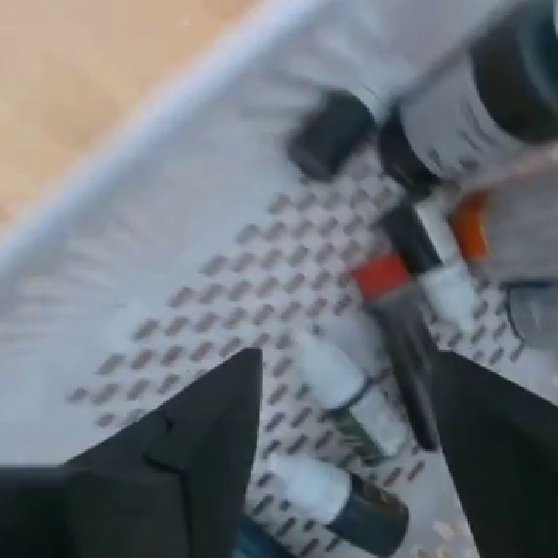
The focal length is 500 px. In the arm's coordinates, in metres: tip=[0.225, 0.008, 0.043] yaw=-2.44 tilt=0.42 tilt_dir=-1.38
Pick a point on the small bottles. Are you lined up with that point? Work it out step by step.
Small bottles: at (344, 406)
Where the gripper would land: (302, 338)
Error right in the image ≈ 0.012 m
Error up in the image ≈ -0.020 m
Image right, in the arm's axes = (cos(yaw), sin(yaw)) = (cos(-2.44), sin(-2.44)) = (-0.764, -0.645)
Image up, in the arm's axes = (-sin(yaw), cos(yaw)) = (0.645, -0.764)
Move = error right × image right + error up × image up = 0.012 × (-0.764, -0.645) + (-0.020) × (0.645, -0.764) = (-0.022, 0.008) m
Goal = tip + move = (0.225, 0.008) + (-0.022, 0.008) = (0.203, 0.016) m
Distance to move = √((-0.022)² + 0.008²) = 0.023 m
Lined up (within 0.02 m)? 0.023 ≥ 0.02, so no
